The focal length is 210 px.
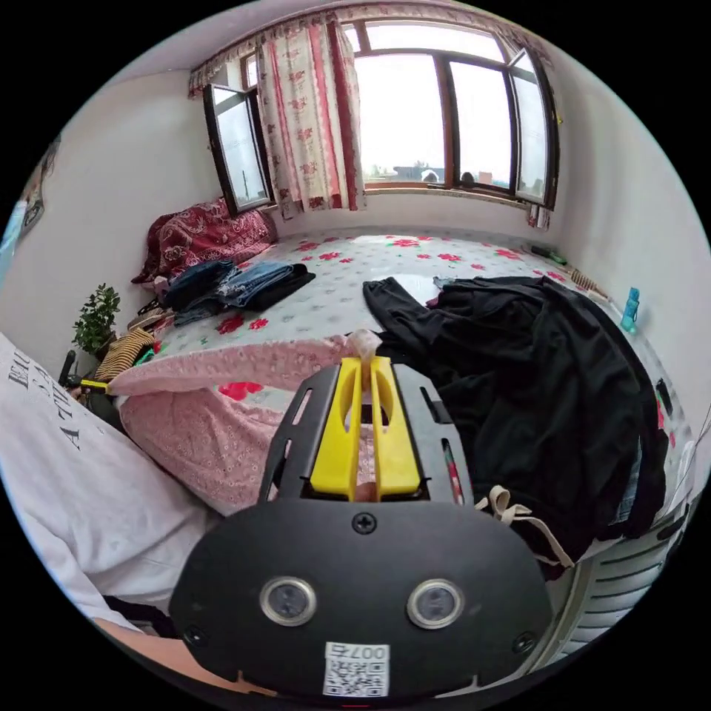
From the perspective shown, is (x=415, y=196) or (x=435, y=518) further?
(x=415, y=196)

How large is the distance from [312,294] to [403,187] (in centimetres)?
137.7

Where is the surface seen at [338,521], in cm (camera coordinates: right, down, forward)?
(-0.5, 4.1, 4.5)

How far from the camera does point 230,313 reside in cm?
88.4

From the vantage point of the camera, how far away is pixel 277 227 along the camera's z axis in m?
1.810

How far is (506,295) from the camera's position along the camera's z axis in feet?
1.384

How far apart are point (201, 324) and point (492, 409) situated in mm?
1207

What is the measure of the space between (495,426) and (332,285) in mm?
856

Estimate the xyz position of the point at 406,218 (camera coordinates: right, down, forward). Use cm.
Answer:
(42.1, -126.0, 150.8)

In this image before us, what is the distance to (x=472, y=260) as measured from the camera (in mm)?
1057

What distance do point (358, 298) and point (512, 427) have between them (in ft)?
2.269

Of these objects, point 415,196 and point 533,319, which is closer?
point 533,319

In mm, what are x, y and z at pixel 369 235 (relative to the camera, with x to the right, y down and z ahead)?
(99, -1080, 1555)

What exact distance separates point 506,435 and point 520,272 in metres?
1.144

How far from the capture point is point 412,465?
0.064m

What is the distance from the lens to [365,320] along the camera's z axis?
2.275ft

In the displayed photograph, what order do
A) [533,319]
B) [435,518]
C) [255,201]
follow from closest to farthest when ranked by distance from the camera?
[435,518] → [533,319] → [255,201]

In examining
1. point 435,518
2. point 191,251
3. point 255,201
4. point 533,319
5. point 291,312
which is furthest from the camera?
point 255,201

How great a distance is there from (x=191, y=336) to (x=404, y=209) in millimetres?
1796

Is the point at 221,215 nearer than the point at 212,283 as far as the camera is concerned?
No

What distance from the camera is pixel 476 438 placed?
0.320m

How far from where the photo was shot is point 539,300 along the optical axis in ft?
1.181

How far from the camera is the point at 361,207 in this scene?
145.6cm
